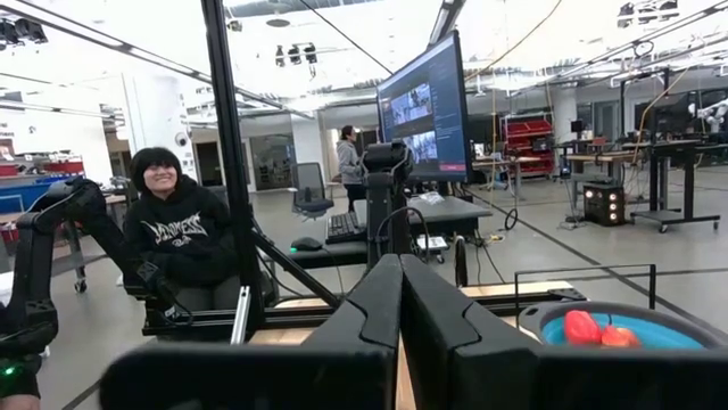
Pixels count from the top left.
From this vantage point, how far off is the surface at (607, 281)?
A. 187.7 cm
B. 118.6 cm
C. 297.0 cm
C. 297.0 cm
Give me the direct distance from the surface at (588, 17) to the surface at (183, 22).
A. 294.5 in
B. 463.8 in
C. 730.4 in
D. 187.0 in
D. 187.0 in
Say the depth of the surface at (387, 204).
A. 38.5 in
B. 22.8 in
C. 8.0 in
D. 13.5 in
B. 22.8 in
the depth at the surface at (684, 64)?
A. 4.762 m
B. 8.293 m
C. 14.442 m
A. 4.762 m
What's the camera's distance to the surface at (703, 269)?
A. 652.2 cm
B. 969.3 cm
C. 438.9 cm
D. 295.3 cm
D. 295.3 cm
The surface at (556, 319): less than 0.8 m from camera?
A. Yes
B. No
A. Yes
